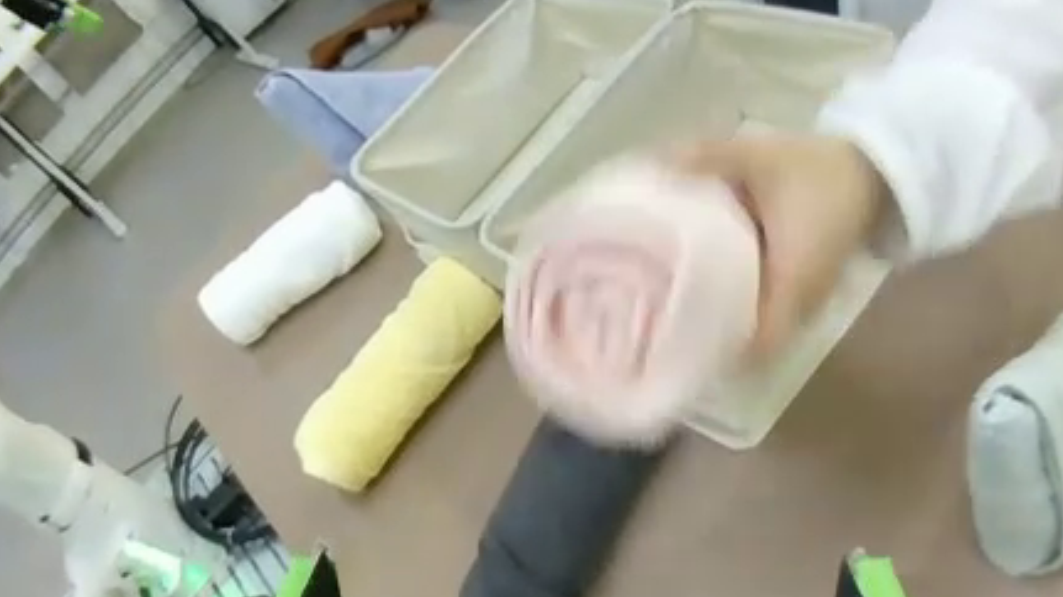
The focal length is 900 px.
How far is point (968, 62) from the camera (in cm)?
39.9
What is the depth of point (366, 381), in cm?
73.5
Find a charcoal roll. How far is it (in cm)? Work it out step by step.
Pixel: (551, 534)
Edge pixels: (498, 502), (608, 559)
Apparent span = sqrt((608 - 498)^2 + (559 - 502)^2) = 124 px
Actual span ≈ 8.5 cm
Depth = focal length * actual span / apparent span = 900 * 8.5 / 124 = 61.7 cm
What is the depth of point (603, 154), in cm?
71.3
